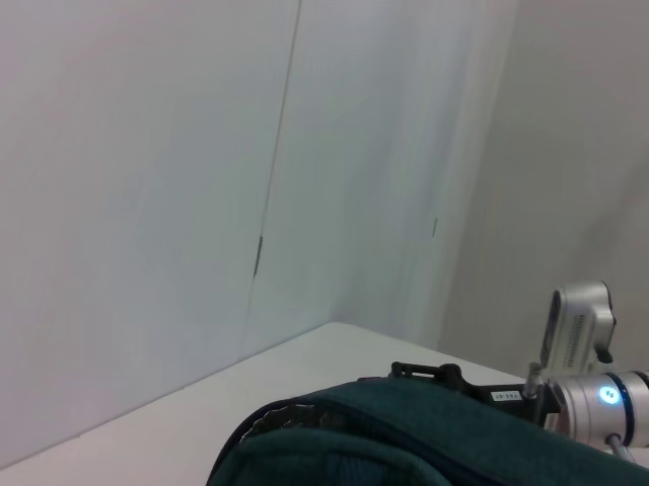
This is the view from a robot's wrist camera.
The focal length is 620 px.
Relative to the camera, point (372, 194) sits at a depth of 35 in.
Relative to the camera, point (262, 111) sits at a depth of 23 in.
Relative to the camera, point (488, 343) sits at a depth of 62 in.
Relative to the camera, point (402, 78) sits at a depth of 35 in.
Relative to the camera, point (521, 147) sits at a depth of 60 in.
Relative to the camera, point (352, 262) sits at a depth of 35 in.
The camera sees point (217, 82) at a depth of 20 in.
